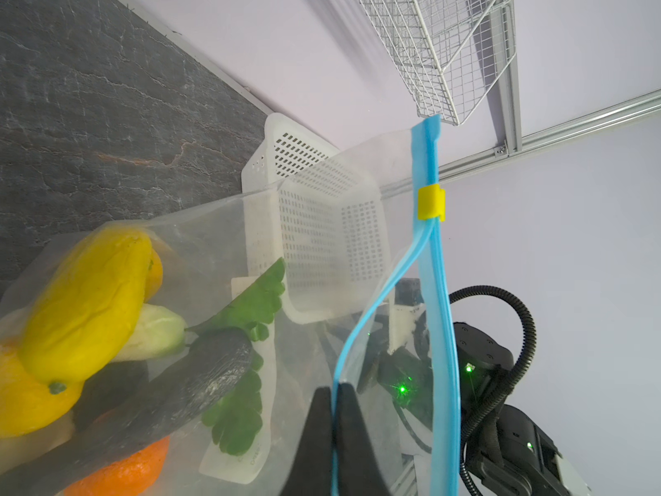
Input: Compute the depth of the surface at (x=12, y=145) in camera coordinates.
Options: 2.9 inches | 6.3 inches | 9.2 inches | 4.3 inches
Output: 9.2 inches
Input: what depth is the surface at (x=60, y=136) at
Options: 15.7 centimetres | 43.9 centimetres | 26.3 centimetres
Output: 26.3 centimetres
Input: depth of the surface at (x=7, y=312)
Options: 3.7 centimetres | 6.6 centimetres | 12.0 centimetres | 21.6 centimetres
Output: 21.6 centimetres
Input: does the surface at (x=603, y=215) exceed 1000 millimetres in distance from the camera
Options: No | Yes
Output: No
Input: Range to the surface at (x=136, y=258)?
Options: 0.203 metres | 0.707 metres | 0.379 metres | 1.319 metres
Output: 0.203 metres
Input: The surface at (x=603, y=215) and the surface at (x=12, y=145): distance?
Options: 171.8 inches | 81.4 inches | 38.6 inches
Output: 38.6 inches
